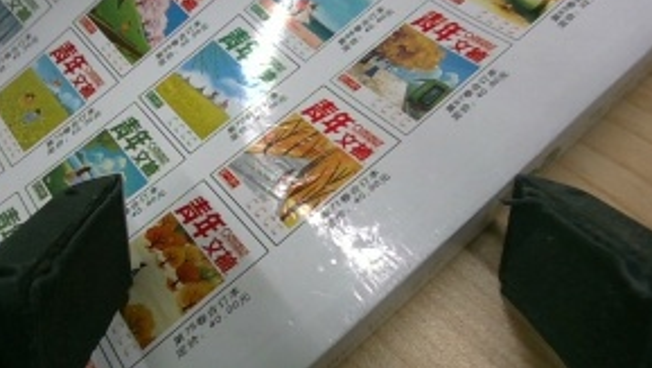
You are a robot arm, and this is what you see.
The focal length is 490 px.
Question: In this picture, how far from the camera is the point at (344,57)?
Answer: Its depth is about 4.8 in.

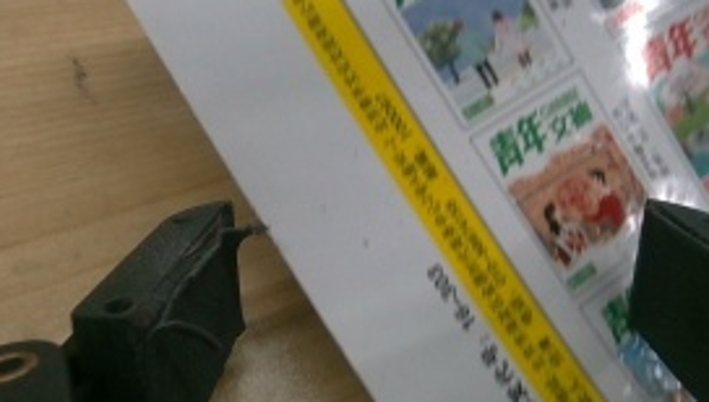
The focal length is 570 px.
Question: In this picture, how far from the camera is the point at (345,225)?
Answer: Its depth is about 4.1 in.

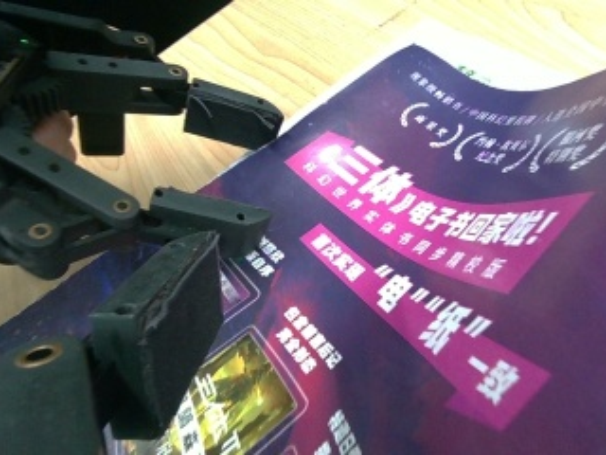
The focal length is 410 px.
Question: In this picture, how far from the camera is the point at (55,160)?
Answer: Its depth is about 5.2 in.

